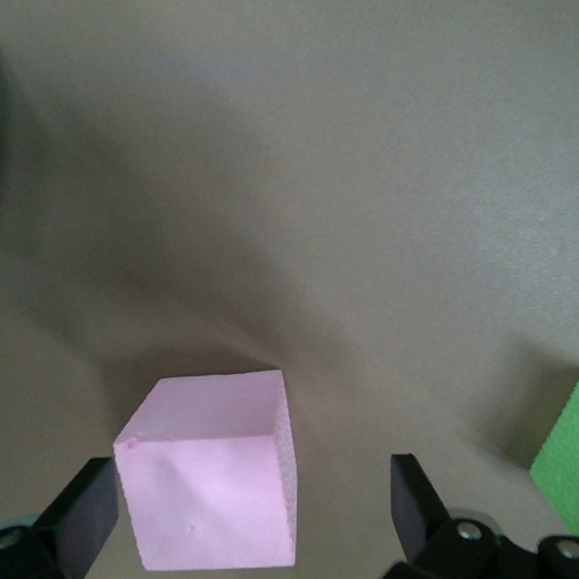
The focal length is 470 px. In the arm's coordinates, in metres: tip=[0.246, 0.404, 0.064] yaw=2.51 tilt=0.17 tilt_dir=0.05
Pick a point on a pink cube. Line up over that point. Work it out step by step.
Pink cube: at (214, 471)
Going straight down, the gripper lands at: (258, 448)
Offset right in the picture: about -0.017 m
Offset up in the picture: about -0.010 m
Picture right, in the arm's axes = (cos(yaw), sin(yaw)) = (cos(2.51), sin(2.51)) = (-0.807, 0.590)
Picture up, in the arm's axes = (-sin(yaw), cos(yaw)) = (-0.590, -0.807)
Move = offset right * picture right + offset up * picture up = -0.017 * (-0.807, 0.590) + (-0.010) * (-0.590, -0.807) = (0.020, -0.002) m
Target = tip + move = (0.246, 0.404) + (0.020, -0.002) = (0.266, 0.402) m
Length of the move = sqrt(0.020^2 + (-0.002)^2) = 0.02010 m
Already lined up (within 0.02 m)? 0.02010 >= 0.02, so no
